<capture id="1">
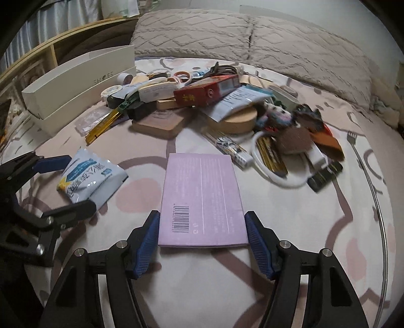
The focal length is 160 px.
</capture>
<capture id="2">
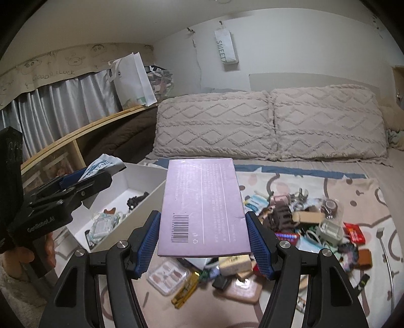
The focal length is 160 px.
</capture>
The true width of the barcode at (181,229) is 12 mm.
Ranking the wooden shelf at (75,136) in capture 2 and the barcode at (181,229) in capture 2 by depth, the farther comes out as the wooden shelf.
